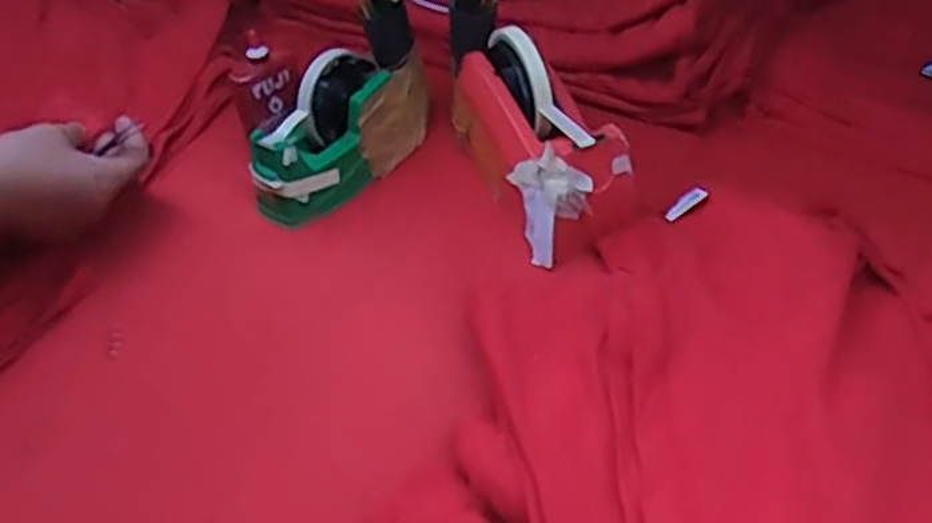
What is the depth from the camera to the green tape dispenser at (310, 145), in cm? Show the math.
Opposite edges: (256, 201), (419, 59)
Actual size across the view ~ 18.1 cm
Apparent size = sqrt((419 - 256)**2 + (201 - 59)**2) = 216 px
Focal length ~ 890 px
Distance = focal length * actual size / apparent size = 890 * 18.1 / 216 = 74.6 cm
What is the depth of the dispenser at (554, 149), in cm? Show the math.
Opposite edges: (493, 30), (606, 233)
Actual size across the view ~ 18.2 cm
Apparent size = sqrt((606 - 493)**2 + (233 - 30)**2) = 232 px
Distance = focal length * actual size / apparent size = 890 * 18.2 / 232 = 69.8 cm
